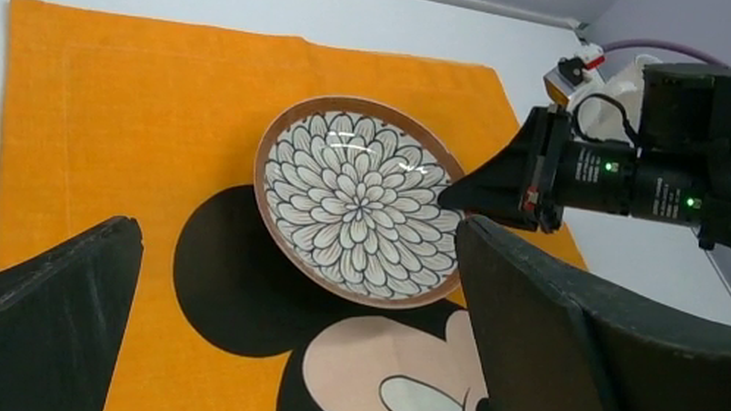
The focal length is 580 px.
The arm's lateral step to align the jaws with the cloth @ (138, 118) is 15cm left.
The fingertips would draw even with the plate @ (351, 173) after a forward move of 24cm.
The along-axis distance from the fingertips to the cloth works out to 25cm.
